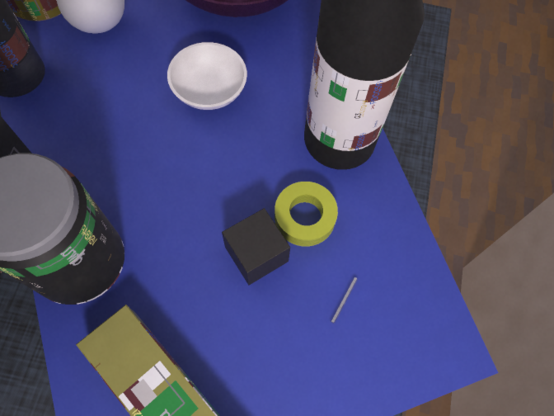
Need depth of the spot at 483,204 from the camera. Measure in cm.
152.0

Relative to the camera, is the bowl at 207,75 farther off than the block at 256,246?
Yes.

Compute the norm of the vector from the bowl at 207,75 to the block at 256,246. Measure in cm.
21.7

which one is more distant the spot at 258,224 or the spot at 524,254
spot at 524,254

Please tell me the depth of the spot at 124,313 as seen from the camera. Measure in cm.
44.4

what is distance of the spot at 284,234 to the camera
Measure in cm.
50.2

Tell me if the spot at 2,193 is nearer to the camera than 15 cm.
No.

